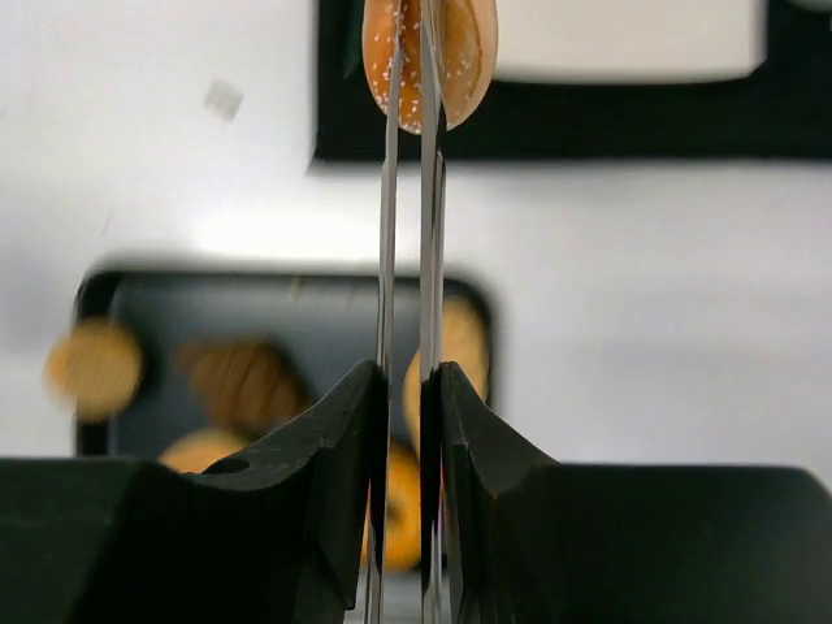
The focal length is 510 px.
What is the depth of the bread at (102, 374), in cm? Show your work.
Actual span ≈ 6.8 cm
Endpoints: (69, 335), (127, 402)
Span in the image = √((127 − 69)² + (402 − 335)²) = 89 px
Distance = focal length × actual span / span in the image = 510 × 6.8 / 89 = 39.0 cm
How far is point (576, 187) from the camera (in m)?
0.394
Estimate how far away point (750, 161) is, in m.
0.376
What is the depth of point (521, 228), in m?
0.399
